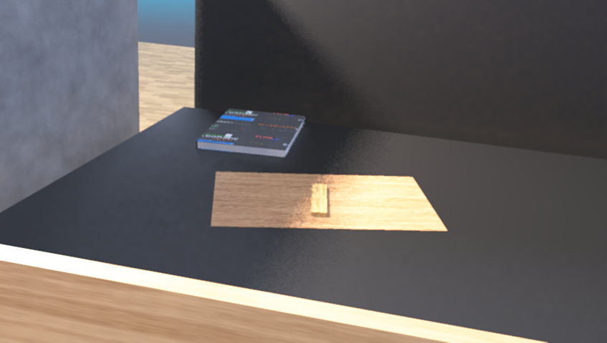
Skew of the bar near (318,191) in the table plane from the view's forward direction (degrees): 0
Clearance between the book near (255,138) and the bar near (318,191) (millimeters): 145
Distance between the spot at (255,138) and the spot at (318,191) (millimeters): 255
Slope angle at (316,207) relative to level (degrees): 0
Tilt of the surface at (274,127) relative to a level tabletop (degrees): 0
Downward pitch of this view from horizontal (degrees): 20
